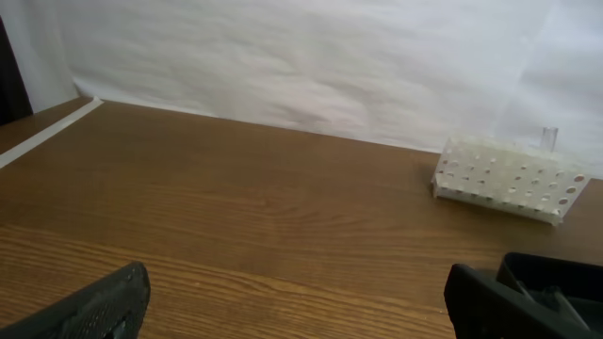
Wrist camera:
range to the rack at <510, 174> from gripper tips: 449 millimetres
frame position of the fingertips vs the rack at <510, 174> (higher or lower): lower
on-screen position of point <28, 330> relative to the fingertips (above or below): below
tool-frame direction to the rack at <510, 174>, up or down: down
